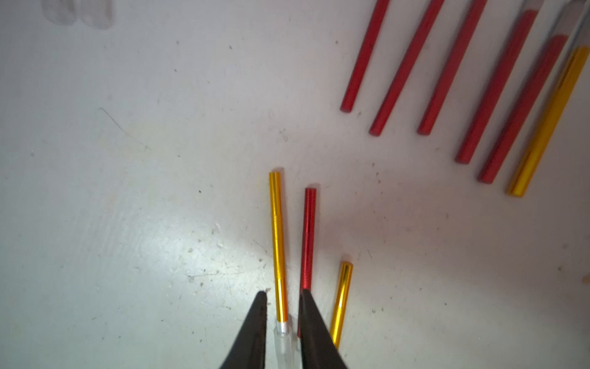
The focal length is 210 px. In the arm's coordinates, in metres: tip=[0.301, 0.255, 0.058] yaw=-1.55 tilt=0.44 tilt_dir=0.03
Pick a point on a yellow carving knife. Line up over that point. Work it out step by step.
Yellow carving knife: pixel (277, 239)
Where the gripper would land: (286, 262)
Gap right in the picture ≈ -0.007 m
Gap up in the picture ≈ 0.015 m
Picture right, in the arm's axes = (cos(yaw), sin(yaw)) = (cos(-1.55), sin(-1.55)) = (0.021, -1.000)
Picture up, in the arm's axes = (-sin(yaw), cos(yaw)) = (1.000, 0.021)
Move = gap right × picture right + gap up × picture up = -0.007 × (0.021, -1.000) + 0.015 × (1.000, 0.021) = (0.015, 0.007) m
New position = tip + move = (0.301, 0.255) + (0.015, 0.007) = (0.316, 0.262) m
Length of the move = √(0.015² + 0.007²) = 0.017 m
Lined up already (within 0.02 m)? 0.017 < 0.02, so yes
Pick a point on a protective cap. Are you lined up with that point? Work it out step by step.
Protective cap: pixel (283, 346)
Where the gripper would land: (286, 262)
Gap right in the picture ≈ -0.002 m
Gap up in the picture ≈ -0.059 m
Picture right, in the arm's axes = (cos(yaw), sin(yaw)) = (cos(-1.55), sin(-1.55)) = (0.021, -1.000)
Picture up, in the arm's axes = (-sin(yaw), cos(yaw)) = (1.000, 0.021)
Move = gap right × picture right + gap up × picture up = -0.002 × (0.021, -1.000) + (-0.059) × (1.000, 0.021) = (-0.059, 0.001) m
New position = tip + move = (0.301, 0.255) + (-0.059, 0.001) = (0.242, 0.256) m
Length of the move = √((-0.059)² + 0.001²) = 0.059 m
Lined up (within 0.02 m)? 0.059 ≥ 0.02, so no
